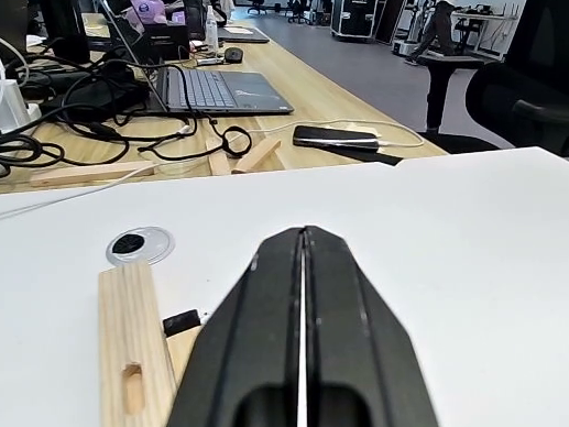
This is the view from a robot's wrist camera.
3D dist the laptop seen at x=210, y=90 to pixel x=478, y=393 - 721 mm.
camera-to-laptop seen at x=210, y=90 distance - 747 mm.
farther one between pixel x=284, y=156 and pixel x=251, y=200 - Pixel x=284, y=156.
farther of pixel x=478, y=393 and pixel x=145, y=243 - Pixel x=145, y=243.
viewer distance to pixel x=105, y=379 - 198 mm.
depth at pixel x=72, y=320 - 251 mm.
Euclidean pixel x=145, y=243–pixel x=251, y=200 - 122 mm.
